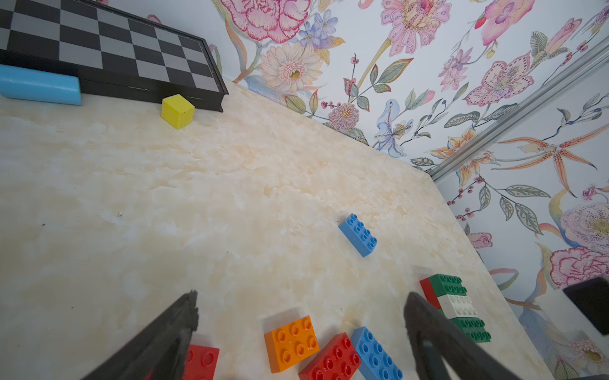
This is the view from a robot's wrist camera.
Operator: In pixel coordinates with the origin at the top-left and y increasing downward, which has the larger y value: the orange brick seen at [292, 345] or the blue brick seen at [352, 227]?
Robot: the orange brick
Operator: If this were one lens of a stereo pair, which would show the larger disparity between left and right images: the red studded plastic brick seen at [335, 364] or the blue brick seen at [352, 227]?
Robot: the red studded plastic brick
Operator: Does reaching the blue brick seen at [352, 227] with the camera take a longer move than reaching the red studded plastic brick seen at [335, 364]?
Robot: yes
